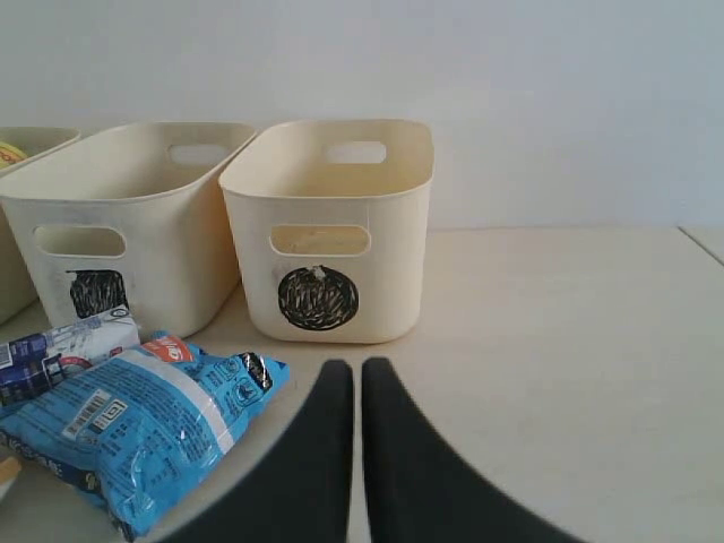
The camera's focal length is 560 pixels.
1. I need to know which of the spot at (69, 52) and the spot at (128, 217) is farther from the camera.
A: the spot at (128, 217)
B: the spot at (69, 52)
B
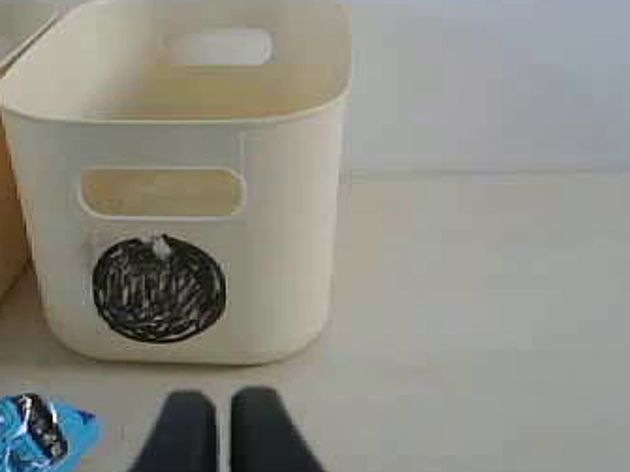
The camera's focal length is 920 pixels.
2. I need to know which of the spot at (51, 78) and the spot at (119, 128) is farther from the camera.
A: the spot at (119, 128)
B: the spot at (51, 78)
B
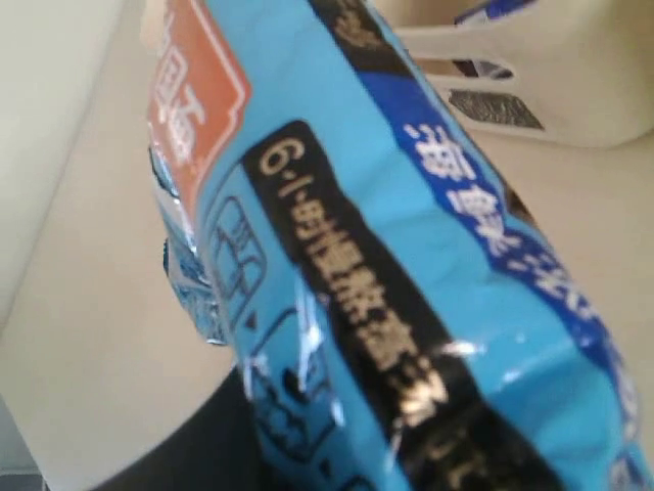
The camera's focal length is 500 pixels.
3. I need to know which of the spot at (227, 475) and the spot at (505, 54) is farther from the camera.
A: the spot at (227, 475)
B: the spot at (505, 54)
B
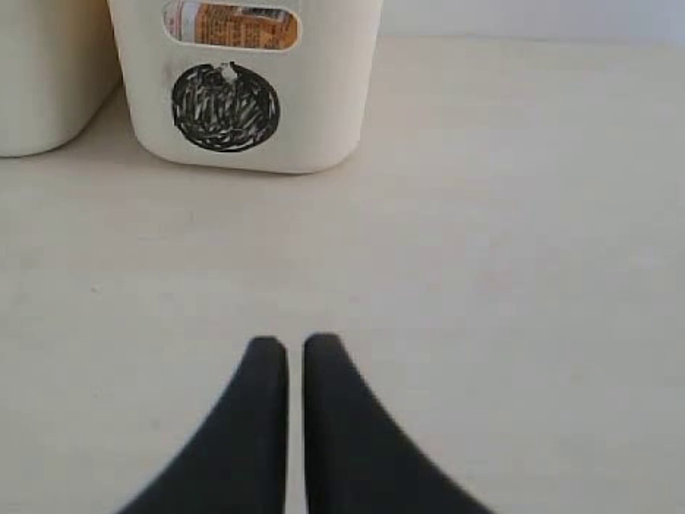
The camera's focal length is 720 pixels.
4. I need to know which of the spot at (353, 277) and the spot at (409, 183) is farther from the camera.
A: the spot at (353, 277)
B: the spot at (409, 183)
B
